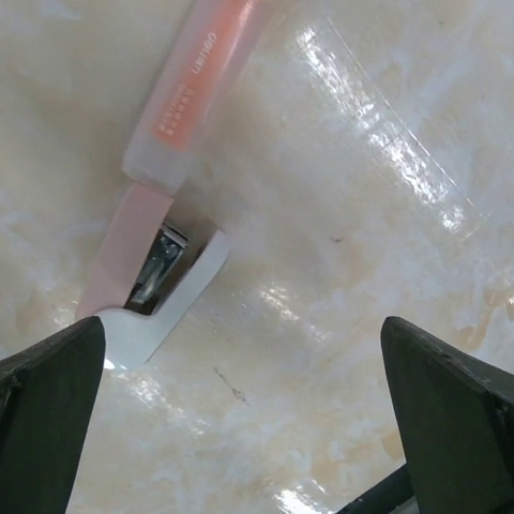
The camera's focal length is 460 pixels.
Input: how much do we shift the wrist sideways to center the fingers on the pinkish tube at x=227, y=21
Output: 5mm to the left
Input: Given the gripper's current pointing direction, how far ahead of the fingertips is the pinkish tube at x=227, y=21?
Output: 76mm
